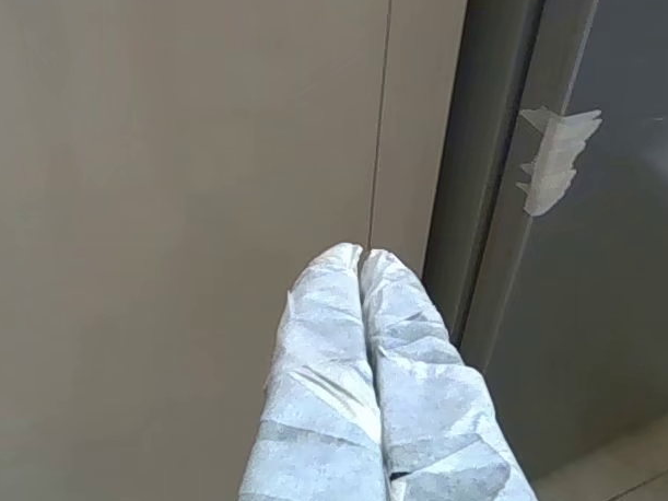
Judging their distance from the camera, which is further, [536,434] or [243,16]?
[536,434]

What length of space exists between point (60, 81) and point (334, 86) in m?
0.200

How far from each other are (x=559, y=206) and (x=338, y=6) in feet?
0.878

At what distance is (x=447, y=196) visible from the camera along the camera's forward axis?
72.8cm

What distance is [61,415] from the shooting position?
622 mm

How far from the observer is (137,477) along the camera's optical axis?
2.437 ft

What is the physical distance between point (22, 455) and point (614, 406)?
2.733 ft

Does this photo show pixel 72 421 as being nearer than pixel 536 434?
Yes

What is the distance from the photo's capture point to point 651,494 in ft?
3.719

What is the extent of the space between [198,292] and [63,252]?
0.427 feet

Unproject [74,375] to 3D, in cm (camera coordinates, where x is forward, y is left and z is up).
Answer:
(60.0, 22.4, -10.8)

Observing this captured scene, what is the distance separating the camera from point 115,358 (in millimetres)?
611

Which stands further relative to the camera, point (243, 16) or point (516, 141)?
point (516, 141)

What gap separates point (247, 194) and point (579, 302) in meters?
0.408

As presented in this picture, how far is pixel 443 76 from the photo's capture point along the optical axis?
1.964ft

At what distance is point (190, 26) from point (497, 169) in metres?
0.320

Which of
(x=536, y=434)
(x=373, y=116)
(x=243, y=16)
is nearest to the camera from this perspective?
(x=243, y=16)

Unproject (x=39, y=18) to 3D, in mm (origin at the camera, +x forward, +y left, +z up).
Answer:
(409, 167, 131)

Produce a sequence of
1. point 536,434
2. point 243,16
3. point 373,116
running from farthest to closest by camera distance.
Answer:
1. point 536,434
2. point 373,116
3. point 243,16

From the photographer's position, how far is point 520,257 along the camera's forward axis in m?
0.664

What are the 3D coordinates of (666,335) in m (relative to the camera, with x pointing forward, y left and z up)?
(0.973, -0.443, -0.115)

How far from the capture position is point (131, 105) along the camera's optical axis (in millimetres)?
472

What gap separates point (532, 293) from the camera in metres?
0.719
